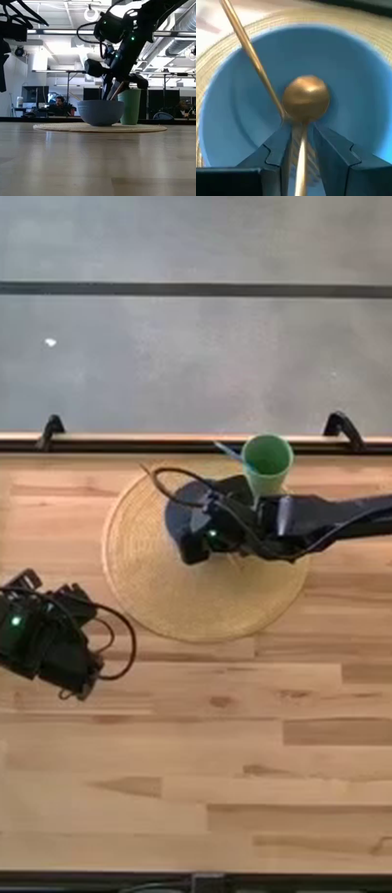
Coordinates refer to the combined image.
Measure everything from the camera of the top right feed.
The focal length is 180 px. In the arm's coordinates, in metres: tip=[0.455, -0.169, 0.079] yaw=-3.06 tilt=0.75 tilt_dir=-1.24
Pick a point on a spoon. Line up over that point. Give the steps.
Spoon: at (305, 98)
Where the gripper would land: (315, 142)
Offset right in the picture ≈ -0.005 m
Offset up in the picture ≈ 0.039 m
Picture right, in the arm's axes = (cos(yaw), sin(yaw)) = (cos(-3.06), sin(-3.06)) = (-0.997, -0.082)
Picture up, in the arm's axes = (-sin(yaw), cos(yaw)) = (0.082, -0.997)
Move = offset right × picture right + offset up × picture up = -0.005 × (-0.997, -0.082) + 0.039 × (0.082, -0.997) = (0.008, -0.038) m
New position = tip + move = (0.455, -0.169) + (0.008, -0.038) = (0.463, -0.207) m
Distance to move = √(0.008² + (-0.038)²) = 0.039 m
Already lined up (within 0.02 m)? 0.039 ≥ 0.02, so no
